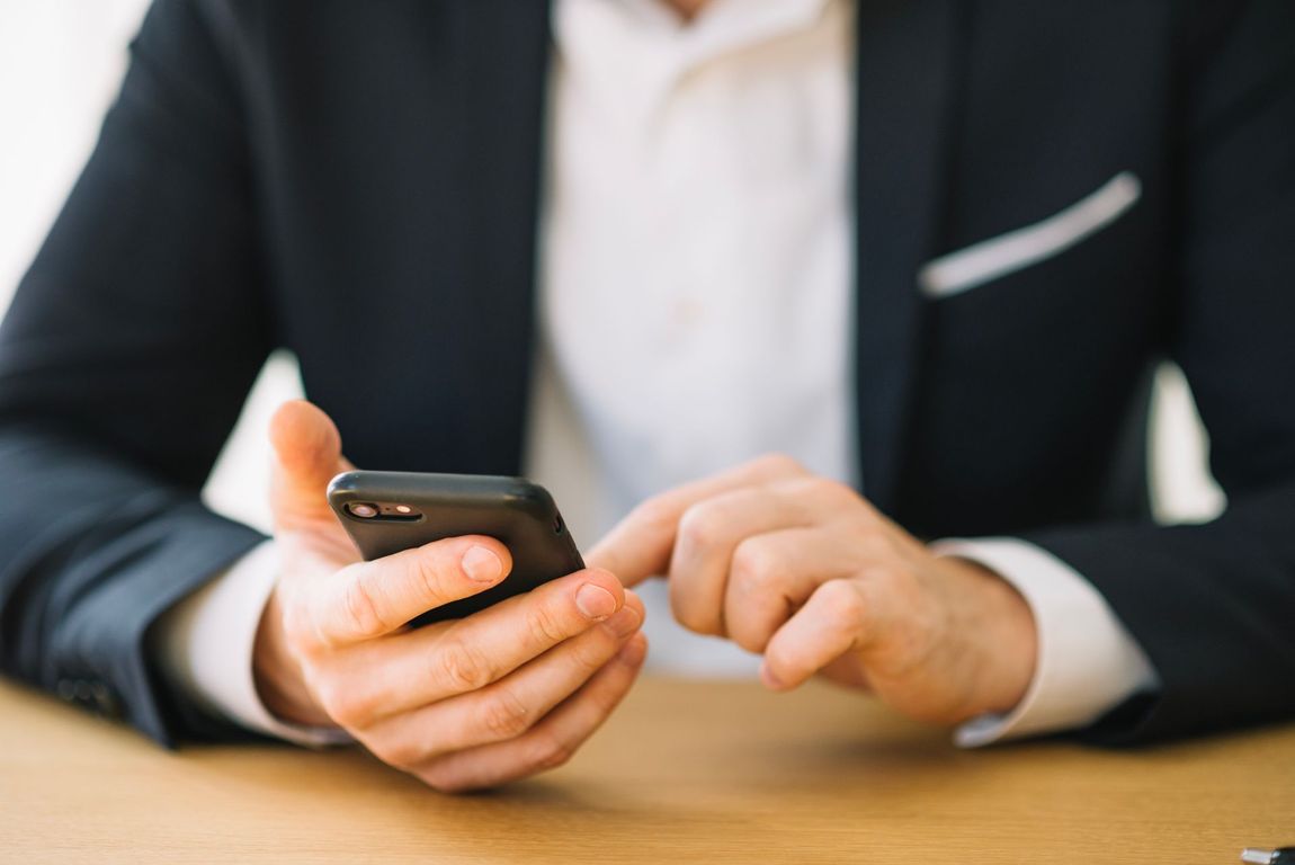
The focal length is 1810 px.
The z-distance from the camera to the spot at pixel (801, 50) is 30.7 in.
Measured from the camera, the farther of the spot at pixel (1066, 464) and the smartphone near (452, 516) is the spot at pixel (1066, 464).
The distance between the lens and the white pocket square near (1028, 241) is 29.6 in.
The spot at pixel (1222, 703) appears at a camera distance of 23.8 in.
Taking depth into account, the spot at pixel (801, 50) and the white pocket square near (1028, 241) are 5.1 in apart.
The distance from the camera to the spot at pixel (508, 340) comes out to 29.2 in.
